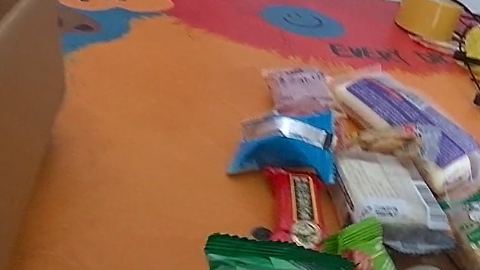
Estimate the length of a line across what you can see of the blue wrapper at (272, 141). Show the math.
Actual span ~ 5.1 cm
Opposite edges: (241, 138), (330, 147)
Span in pixels = sqrt((330 - 241)**2 + (147 - 138)**2) = 89 px
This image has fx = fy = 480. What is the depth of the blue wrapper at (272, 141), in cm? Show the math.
Distance from the camera = focal length * actual span / span in pixels = 480 * 5.1 / 89 = 27.5 cm
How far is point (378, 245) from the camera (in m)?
0.221
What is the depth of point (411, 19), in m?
0.572
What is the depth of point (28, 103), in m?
0.188
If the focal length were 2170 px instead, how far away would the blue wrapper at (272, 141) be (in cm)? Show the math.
Distance from the camera = focal length * actual span / span in pixels = 2170 * 5.1 / 89 = 124.3 cm
